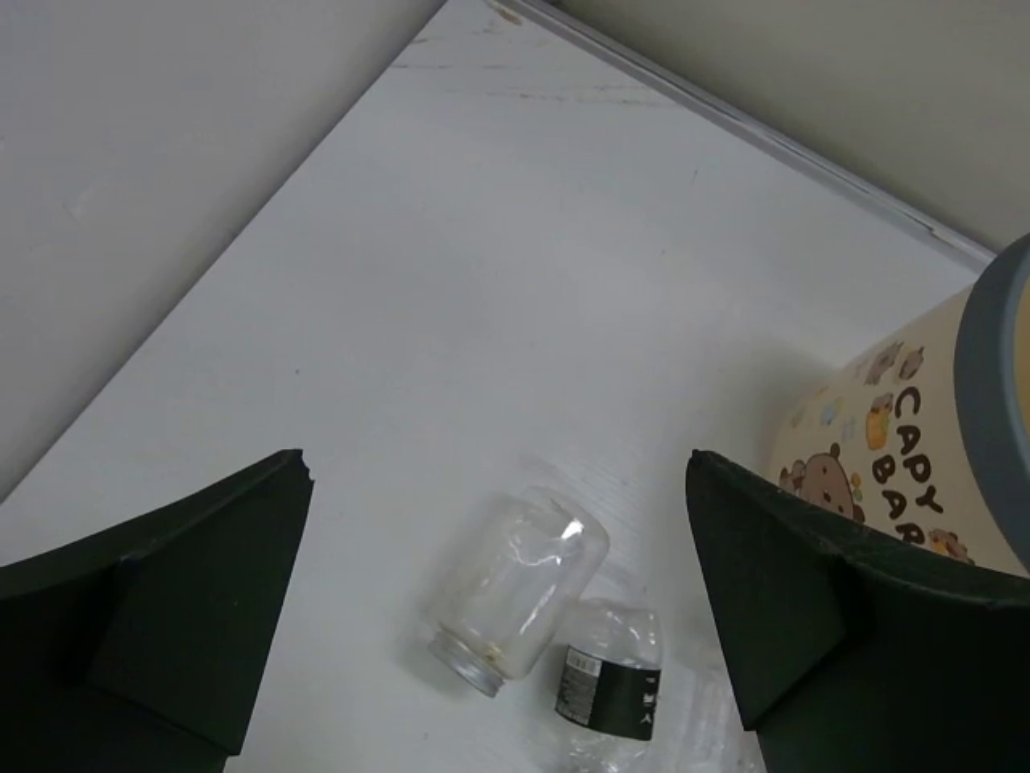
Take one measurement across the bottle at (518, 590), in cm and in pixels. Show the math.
Physical size ~ 7.6 cm
Opposite edges: (467, 557), (561, 619)
Size in pixels = sqrt((561 - 467)**2 + (619 - 557)**2) = 113 px
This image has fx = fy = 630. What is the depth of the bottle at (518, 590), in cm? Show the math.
Distance = focal length * physical size / size in pixels = 630 * 7.6 / 113 = 42.4 cm
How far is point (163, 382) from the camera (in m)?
0.463
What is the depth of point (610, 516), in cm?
47.4
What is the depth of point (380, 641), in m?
0.429
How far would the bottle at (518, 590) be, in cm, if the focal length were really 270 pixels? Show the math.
Distance = focal length * physical size / size in pixels = 270 * 7.6 / 113 = 18.2 cm
